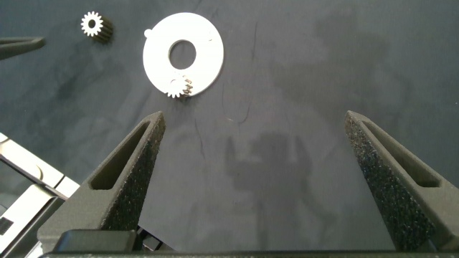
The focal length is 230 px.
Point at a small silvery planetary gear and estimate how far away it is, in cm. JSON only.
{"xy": [96, 25], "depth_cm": 38.7}
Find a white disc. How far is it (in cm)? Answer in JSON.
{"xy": [185, 26], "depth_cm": 38.6}
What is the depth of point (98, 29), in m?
0.386
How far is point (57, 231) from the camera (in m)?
0.064
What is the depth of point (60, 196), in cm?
47.3
